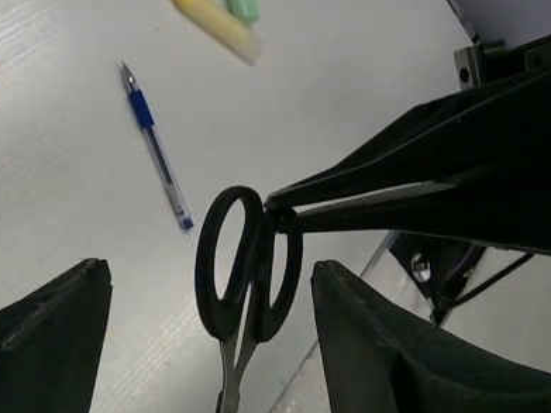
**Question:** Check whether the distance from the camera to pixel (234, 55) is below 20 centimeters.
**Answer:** No.

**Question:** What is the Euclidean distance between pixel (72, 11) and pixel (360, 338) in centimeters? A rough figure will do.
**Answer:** Best guess: 38 centimeters.

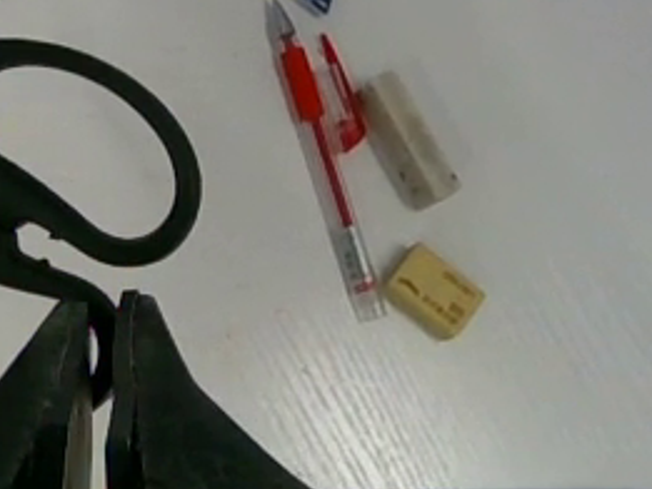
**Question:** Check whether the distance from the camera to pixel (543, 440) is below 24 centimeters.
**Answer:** No.

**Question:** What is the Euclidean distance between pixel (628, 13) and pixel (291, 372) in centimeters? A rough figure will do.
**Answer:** Best guess: 22 centimeters.

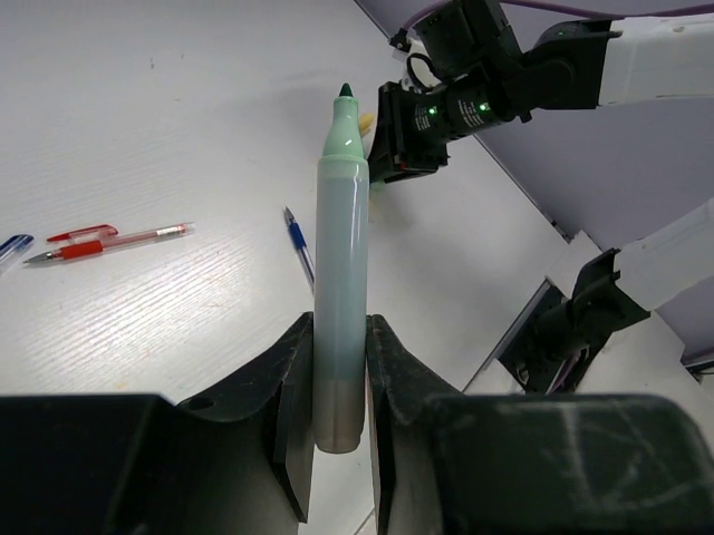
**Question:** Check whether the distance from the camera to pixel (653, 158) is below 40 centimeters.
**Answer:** No.

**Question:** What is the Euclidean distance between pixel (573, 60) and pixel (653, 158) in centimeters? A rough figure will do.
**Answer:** Best guess: 43 centimeters.

